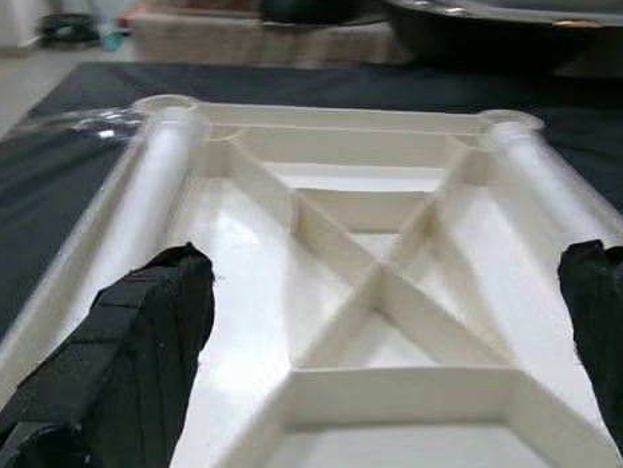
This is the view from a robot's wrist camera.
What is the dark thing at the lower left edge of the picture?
A black gripper finger
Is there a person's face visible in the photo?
No, there is no face in view.
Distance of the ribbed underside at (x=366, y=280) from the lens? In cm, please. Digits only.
27.9
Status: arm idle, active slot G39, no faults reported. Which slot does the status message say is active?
G39
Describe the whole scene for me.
A white plastic piece with raised crossing ribs and a rounded tube along each side lies on a black surface. Dark, wrapped gripper fingers reach in from the left and right edges. Behind it are a dark, rounded object and a patch of pale floor.
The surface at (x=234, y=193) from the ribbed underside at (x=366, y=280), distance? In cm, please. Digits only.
15.5
